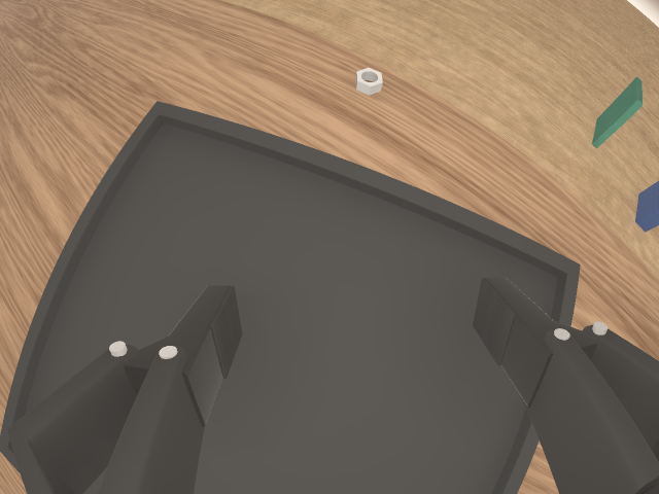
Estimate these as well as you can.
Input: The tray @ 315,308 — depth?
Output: 124 mm
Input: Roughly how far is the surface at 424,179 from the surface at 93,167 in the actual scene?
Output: 168 mm
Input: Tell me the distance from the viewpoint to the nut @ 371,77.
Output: 161 mm
